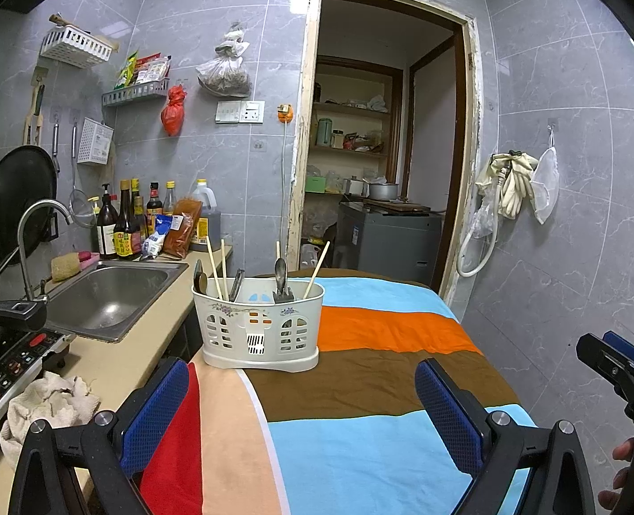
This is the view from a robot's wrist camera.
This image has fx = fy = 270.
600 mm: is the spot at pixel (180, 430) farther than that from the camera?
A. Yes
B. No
B
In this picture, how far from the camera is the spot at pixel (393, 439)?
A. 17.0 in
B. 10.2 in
B
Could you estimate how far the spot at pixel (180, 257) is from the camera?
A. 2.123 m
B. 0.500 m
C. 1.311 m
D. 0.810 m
D
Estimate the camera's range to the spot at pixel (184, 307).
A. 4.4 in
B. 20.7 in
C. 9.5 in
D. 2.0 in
B
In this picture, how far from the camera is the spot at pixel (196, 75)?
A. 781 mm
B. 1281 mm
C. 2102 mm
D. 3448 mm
A
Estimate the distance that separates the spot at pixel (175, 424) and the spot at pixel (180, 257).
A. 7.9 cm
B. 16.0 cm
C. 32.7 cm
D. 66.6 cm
D
